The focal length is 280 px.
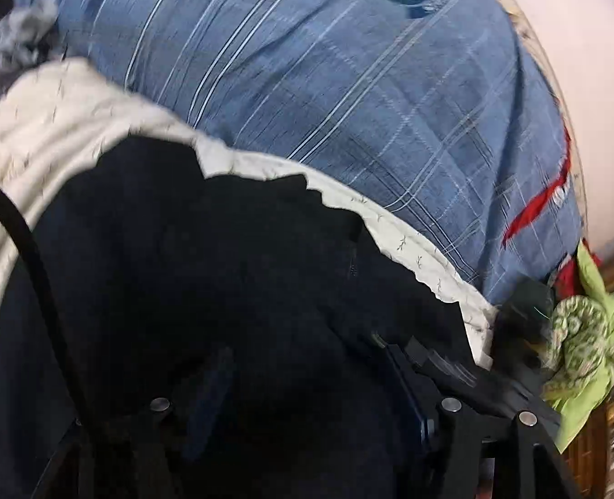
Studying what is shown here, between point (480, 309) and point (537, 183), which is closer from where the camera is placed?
point (537, 183)

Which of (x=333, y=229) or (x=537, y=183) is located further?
(x=537, y=183)

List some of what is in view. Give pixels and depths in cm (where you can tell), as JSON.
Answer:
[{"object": "dark navy garment", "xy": [231, 298]}, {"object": "black cable", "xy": [26, 243]}, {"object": "cream cloth", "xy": [62, 121]}, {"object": "blue plaid bedspread", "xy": [336, 121], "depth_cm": 29.3}]

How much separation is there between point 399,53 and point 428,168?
163 mm

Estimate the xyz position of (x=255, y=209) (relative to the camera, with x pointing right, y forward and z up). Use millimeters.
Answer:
(-41, 222, 32)

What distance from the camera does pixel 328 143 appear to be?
308mm

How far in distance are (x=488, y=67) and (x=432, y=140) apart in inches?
6.04

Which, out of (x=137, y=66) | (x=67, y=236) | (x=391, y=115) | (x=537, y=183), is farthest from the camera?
(x=537, y=183)

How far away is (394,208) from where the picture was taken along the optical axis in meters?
0.38

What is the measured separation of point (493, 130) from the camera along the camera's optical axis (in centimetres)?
32.9

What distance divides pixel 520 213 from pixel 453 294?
0.23 m

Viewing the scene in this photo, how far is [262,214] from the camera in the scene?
0.22 meters

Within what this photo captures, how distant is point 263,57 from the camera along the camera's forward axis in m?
0.23

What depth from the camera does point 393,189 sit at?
359 mm

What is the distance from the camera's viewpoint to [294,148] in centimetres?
30.6

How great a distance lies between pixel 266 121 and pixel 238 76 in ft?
0.20

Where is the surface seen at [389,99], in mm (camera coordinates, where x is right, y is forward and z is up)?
(95, 287, 178)

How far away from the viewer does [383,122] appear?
0.994ft
